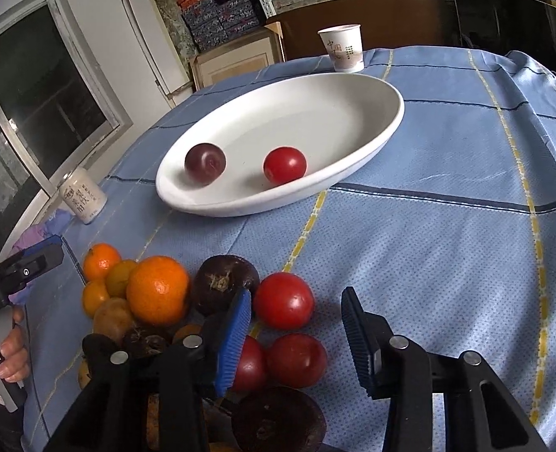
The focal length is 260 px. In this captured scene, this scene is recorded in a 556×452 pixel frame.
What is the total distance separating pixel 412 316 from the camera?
0.362 ft

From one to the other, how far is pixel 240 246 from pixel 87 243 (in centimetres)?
29.2

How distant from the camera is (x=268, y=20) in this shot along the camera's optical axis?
1.022 meters

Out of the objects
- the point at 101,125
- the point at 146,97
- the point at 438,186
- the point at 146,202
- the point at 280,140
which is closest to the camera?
the point at 438,186

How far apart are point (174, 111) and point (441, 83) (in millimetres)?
599

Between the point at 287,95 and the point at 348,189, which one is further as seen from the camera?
the point at 287,95

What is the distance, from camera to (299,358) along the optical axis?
9.8 cm

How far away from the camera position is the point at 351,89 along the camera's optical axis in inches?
10.32

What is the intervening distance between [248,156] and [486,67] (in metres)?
0.432

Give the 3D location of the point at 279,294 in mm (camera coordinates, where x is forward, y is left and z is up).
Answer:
(120, 0, -33)

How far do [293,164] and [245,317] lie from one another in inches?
4.52

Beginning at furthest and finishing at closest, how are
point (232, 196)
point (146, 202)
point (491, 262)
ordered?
point (146, 202)
point (232, 196)
point (491, 262)

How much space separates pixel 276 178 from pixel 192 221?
95 millimetres

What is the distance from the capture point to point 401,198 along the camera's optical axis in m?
0.161

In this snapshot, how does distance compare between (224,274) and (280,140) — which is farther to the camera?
(280,140)

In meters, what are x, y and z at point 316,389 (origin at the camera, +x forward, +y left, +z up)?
(0.105, -0.017, -0.079)

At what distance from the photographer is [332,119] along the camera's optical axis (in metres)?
0.257

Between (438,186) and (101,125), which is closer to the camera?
(438,186)

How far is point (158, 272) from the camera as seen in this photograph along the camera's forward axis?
5.54 inches

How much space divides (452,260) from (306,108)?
251 millimetres

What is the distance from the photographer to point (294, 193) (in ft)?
0.499

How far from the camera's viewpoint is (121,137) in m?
1.165

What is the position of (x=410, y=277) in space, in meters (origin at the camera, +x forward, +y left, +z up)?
(0.124, -0.072, -0.028)
